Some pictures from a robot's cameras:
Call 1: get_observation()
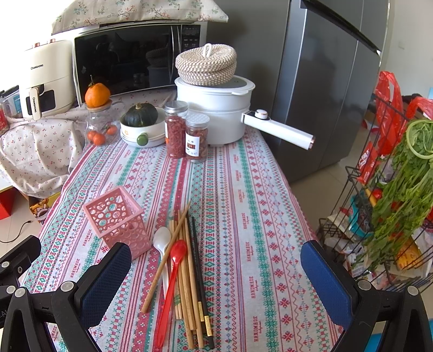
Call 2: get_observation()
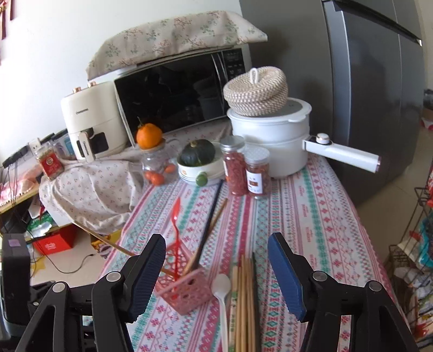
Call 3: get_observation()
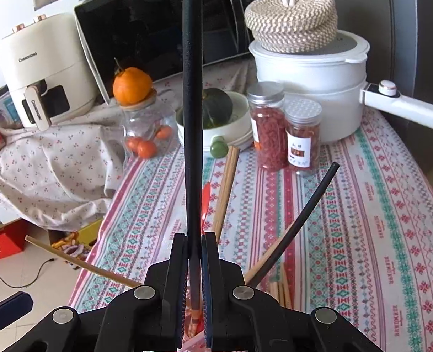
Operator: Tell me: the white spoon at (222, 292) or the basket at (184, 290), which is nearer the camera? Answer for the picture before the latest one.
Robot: The basket is in front.
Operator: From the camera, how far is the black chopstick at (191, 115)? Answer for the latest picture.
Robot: I'd estimate 8.3 cm.
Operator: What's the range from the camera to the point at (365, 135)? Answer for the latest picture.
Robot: The camera is 48.3 cm from the point at (365, 135).
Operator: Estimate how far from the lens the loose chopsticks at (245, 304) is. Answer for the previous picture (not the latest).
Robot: Maybe 28.3 cm.
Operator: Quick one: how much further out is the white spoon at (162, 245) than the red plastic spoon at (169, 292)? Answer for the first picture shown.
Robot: That's about 5.9 cm.
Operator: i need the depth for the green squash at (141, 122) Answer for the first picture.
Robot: Looks like 52.8 cm.
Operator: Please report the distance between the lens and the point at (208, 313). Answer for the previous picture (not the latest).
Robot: Roughly 28.1 cm from the viewpoint.
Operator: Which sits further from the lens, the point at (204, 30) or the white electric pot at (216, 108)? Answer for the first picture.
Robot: The point at (204, 30) is further away.
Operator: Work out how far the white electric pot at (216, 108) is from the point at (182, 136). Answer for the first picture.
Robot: Around 11.8 cm.
